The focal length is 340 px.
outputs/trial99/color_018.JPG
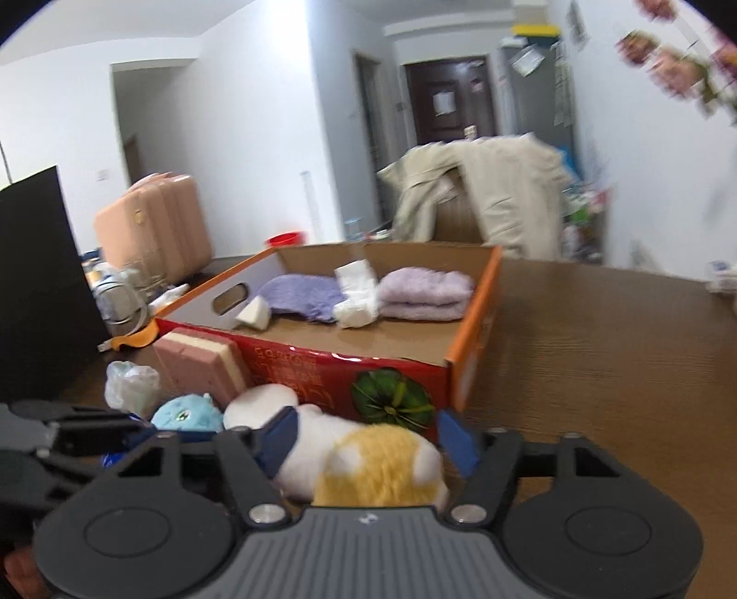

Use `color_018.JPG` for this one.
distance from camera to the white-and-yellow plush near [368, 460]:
0.15 meters.
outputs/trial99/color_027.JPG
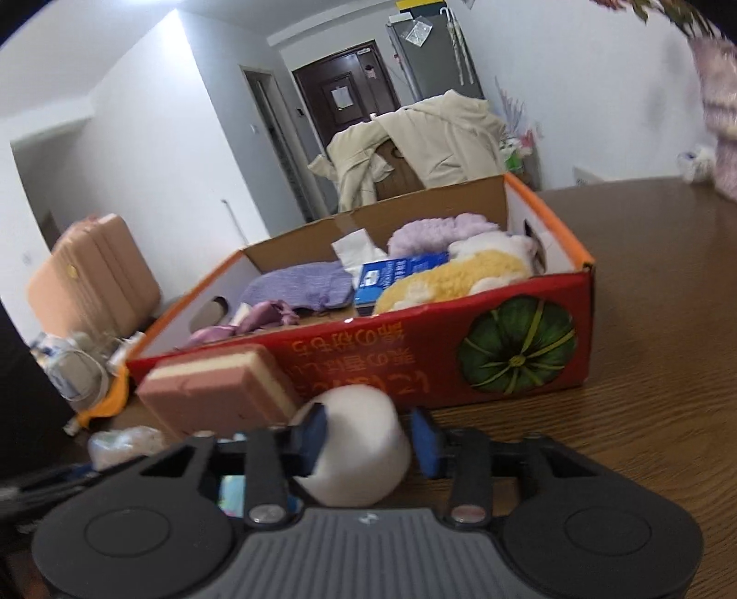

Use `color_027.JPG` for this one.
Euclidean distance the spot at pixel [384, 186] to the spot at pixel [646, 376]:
0.92 meters.
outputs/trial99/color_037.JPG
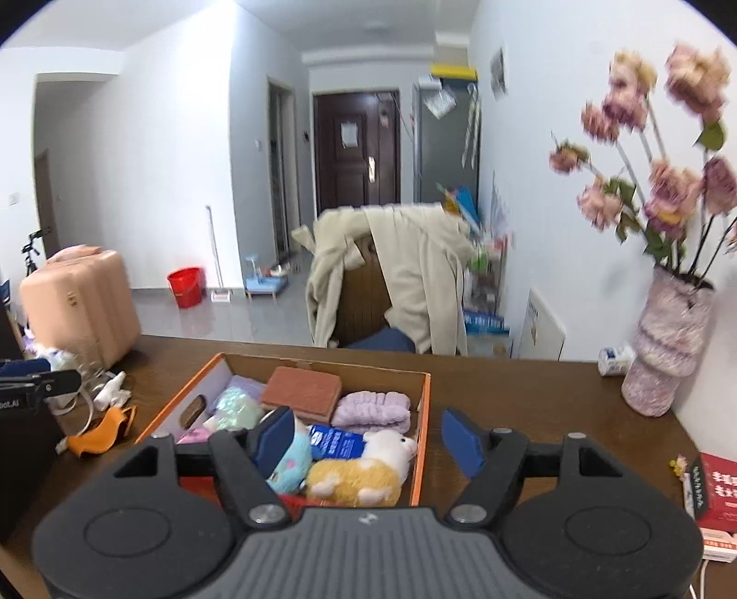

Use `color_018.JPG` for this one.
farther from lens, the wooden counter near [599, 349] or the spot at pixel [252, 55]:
The spot at pixel [252, 55].
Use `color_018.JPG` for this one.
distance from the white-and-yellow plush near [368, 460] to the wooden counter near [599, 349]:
0.26 meters.
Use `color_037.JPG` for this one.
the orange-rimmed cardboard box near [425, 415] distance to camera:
0.38 meters.
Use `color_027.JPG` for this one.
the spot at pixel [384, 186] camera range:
0.94 meters.
